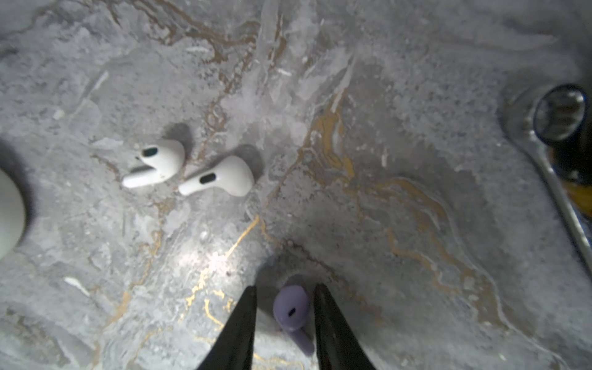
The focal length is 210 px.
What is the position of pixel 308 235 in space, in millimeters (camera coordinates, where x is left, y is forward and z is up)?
(-11, 95, -24)

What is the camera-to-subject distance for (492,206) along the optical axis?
8.9 centimetres

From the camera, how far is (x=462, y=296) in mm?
93

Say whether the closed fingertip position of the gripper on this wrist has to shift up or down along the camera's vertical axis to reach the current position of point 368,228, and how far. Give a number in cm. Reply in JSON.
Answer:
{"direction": "up", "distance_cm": 3.0}

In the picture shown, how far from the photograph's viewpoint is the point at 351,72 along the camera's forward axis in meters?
0.09

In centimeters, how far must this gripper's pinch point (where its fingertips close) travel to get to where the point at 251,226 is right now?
3.4

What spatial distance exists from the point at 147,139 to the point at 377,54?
106 millimetres

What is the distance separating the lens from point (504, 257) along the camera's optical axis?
0.09 metres

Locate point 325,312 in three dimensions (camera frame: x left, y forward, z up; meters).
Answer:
(-0.015, 0.077, -0.046)

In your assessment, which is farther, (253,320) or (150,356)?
(150,356)

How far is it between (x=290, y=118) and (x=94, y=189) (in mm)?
98

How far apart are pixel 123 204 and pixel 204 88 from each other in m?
0.07

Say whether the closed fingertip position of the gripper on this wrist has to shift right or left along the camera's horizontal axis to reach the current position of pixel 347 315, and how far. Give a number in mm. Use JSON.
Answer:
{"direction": "right", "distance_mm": 31}

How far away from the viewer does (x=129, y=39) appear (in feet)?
0.30

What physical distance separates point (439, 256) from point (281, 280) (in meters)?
0.07

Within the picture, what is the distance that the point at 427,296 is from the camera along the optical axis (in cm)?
9.4

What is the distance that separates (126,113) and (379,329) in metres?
0.15

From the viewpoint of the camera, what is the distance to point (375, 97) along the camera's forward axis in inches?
3.43

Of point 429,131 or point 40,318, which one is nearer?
point 429,131

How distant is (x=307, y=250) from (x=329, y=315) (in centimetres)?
2.7

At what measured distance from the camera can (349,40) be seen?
85 mm

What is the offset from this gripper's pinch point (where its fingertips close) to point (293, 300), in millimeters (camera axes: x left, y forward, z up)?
(-4, -4, 1)

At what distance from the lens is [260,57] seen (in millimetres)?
88

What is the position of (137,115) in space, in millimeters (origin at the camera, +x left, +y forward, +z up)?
(67, 94, 27)
